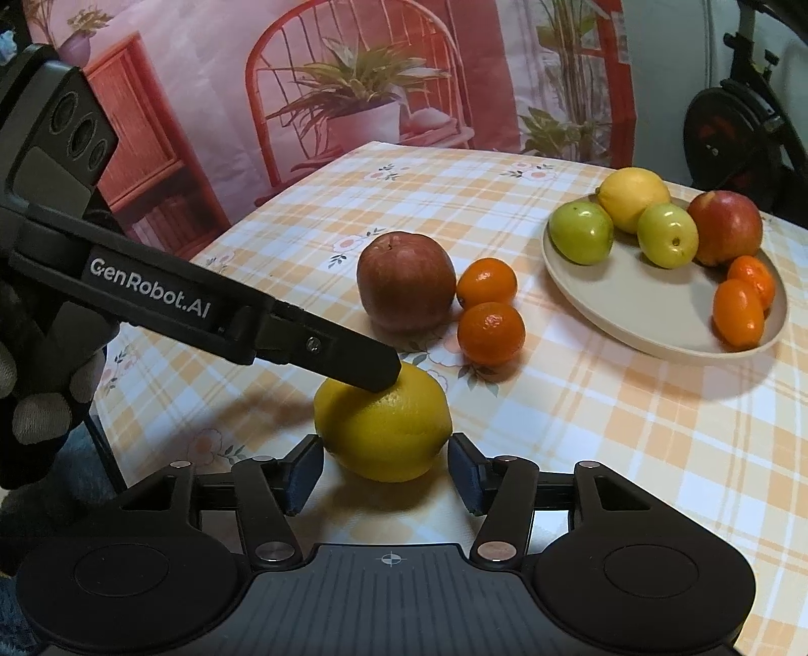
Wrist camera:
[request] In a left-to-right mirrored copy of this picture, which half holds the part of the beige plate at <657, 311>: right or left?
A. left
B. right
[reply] A
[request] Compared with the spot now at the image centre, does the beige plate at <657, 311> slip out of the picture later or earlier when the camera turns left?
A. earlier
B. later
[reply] A
